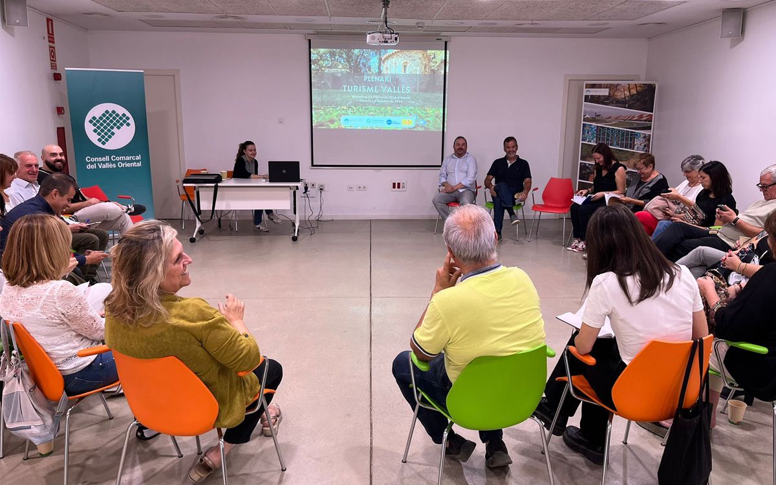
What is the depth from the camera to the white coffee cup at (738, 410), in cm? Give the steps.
Opposite edges: (736, 399), (736, 424)
Actual span across the view ~ 13.1 cm
Span in the image = 424 - 399 = 25 px
Focal length ~ 560 px
Depth = focal length * actual span / span in the image = 560 * 13.1 / 25 = 293.4 cm
